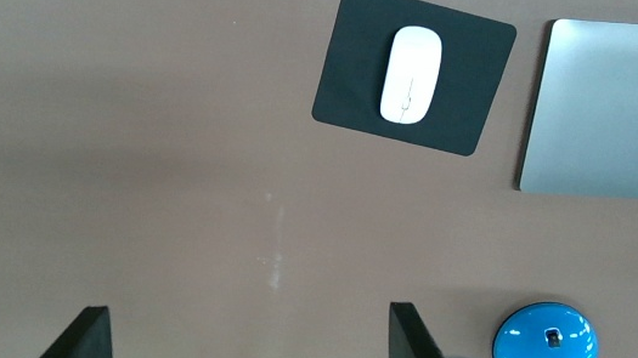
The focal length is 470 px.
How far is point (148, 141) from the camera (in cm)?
57.0
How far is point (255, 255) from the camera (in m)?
0.613
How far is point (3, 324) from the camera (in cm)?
63.6
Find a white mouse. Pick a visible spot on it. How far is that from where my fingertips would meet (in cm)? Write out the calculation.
Where the fingertips would meet: pixel (252, 312), depth ≈ 16.4 cm
White mouse: pixel (417, 47), depth ≈ 52.6 cm
Ahead = object depth - fingertip depth = 52.6 - 16.4 = 36.2 cm
Right of the fingertips ≈ 16.2 cm
Down from the fingertips ≈ -16.0 cm
Straight-line distance = √(ahead² + right² + down²) = √(36.2² + 16.2² + (-16.0)²) = 42.8 cm
